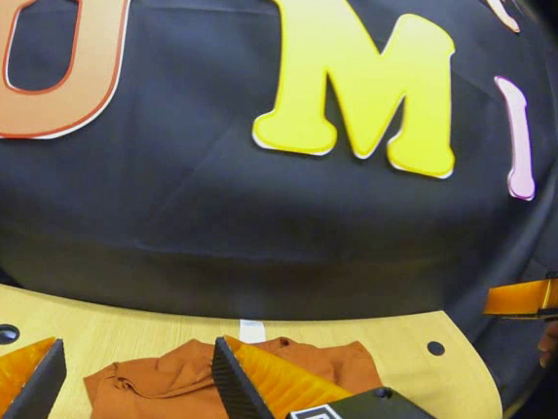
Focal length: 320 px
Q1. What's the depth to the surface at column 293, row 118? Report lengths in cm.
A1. 42 centimetres

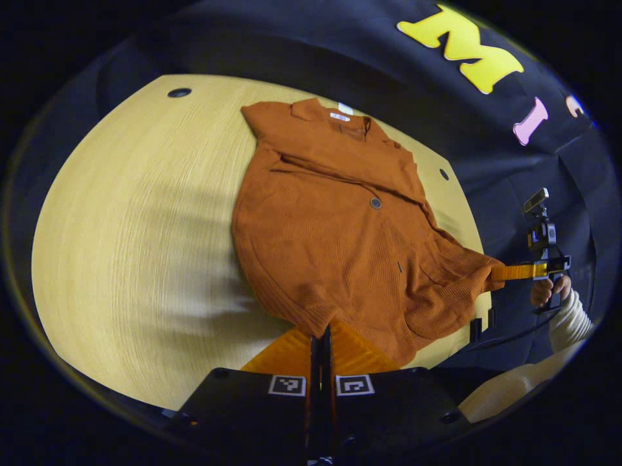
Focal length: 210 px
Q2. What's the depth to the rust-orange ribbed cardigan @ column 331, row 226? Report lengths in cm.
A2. 33 centimetres

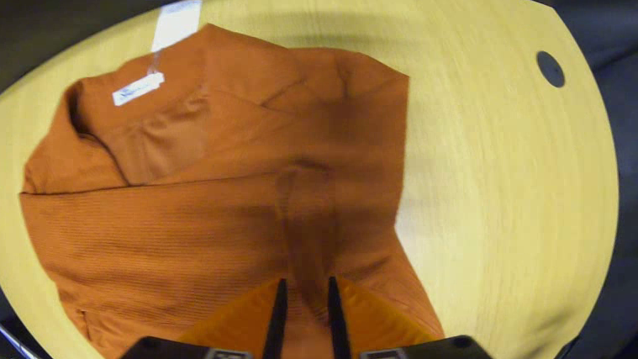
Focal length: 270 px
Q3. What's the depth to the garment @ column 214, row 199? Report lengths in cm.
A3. 20 centimetres

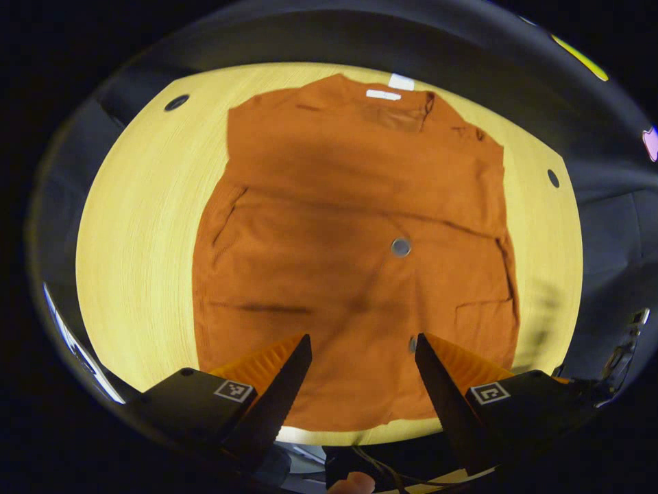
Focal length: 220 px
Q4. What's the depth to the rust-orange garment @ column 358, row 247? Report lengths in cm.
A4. 23 centimetres

